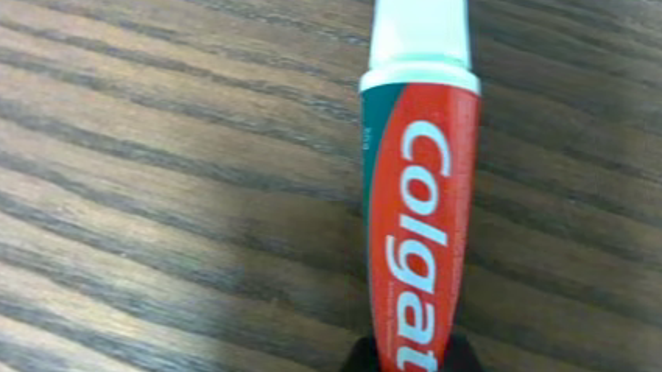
<question>For this image, is pixel (x=309, y=14) less than 30 cm away from the camera? Return JSON.</question>
<answer>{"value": true}</answer>
<question>For this image, is pixel (x=603, y=58) less than 18 cm away from the camera? Return JSON.</question>
<answer>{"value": true}</answer>
<question>depth of pixel (x=245, y=89)
Give it in centimetres. Return JSON.</question>
<answer>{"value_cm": 11.7}</answer>
